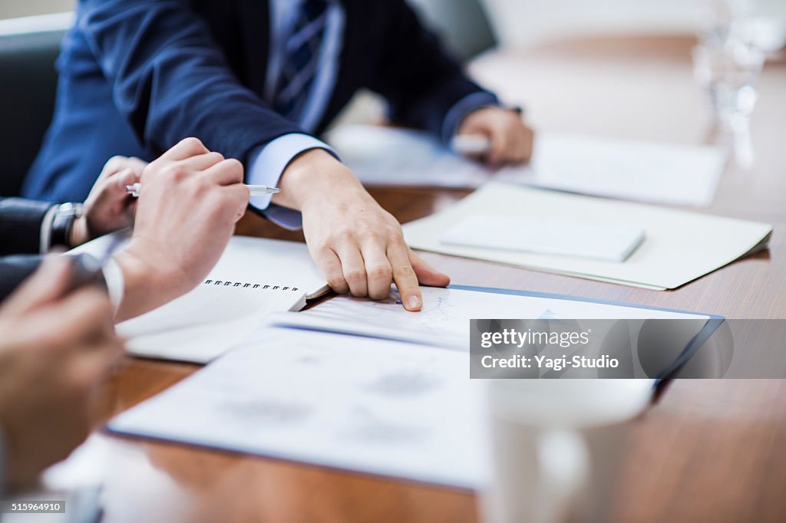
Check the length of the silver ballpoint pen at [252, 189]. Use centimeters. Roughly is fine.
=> 14
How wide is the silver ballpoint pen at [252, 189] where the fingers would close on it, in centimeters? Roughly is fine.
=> 1
